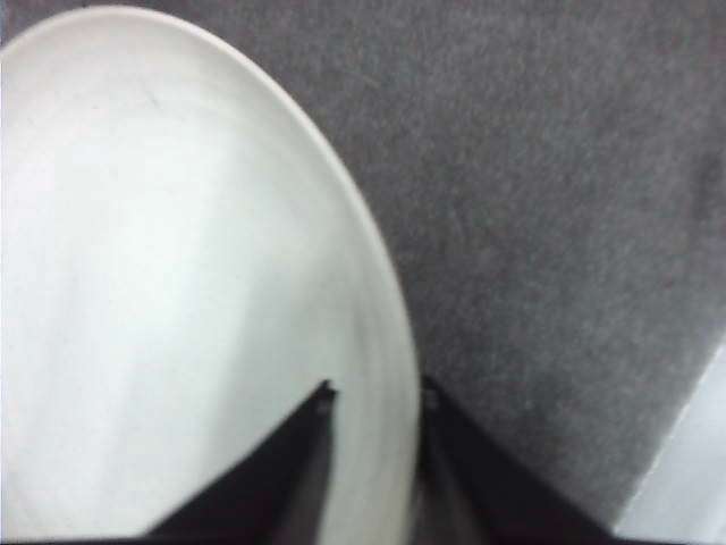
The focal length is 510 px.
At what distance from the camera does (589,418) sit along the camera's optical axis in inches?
4.89

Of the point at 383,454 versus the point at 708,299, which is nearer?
the point at 708,299

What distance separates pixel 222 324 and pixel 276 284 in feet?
0.074

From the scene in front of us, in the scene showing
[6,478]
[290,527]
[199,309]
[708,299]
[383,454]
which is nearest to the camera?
[290,527]

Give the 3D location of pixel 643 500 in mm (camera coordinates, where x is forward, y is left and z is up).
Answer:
(120, -62, -53)

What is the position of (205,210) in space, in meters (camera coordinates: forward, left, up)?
(0.158, 0.053, 0.019)

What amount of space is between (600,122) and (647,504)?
0.089m

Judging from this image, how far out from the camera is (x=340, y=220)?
14.3 cm

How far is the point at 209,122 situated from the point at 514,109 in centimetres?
8.9

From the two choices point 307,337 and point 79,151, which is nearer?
point 307,337

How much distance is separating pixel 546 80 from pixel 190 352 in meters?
0.128

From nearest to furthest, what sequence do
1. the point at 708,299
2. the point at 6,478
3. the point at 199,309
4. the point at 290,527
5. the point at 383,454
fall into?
the point at 290,527 < the point at 708,299 < the point at 383,454 < the point at 199,309 < the point at 6,478

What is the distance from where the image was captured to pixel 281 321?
0.150m

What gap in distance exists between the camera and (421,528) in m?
0.135

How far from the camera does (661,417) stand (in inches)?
4.66

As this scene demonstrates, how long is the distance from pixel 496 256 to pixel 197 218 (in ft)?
0.298

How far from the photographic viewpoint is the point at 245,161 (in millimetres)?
152

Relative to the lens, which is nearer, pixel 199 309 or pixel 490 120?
pixel 490 120

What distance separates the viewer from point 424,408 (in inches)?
4.24

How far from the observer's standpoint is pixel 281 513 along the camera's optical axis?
74 millimetres

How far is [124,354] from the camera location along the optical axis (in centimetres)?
17.0

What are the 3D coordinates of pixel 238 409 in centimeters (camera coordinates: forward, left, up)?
(15.6, 4.2, -4.2)
